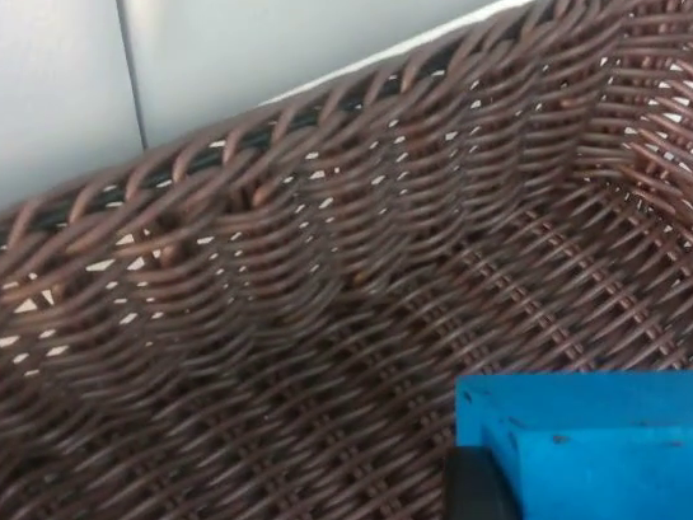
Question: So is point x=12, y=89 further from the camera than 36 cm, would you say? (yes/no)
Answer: No.

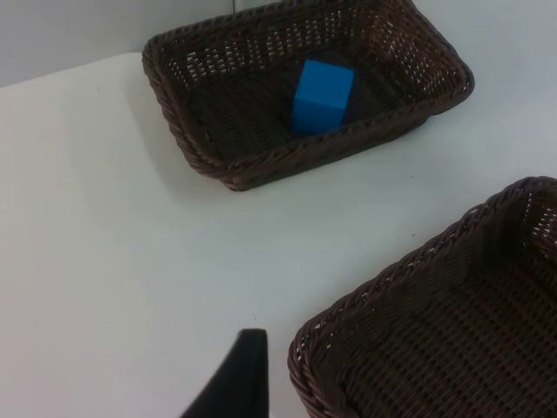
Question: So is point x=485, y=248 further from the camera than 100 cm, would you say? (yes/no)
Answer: No.

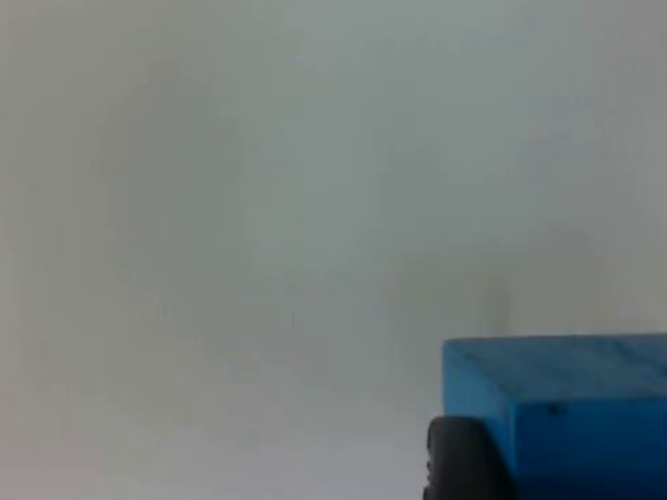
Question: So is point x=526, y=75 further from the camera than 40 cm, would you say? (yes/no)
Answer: No.

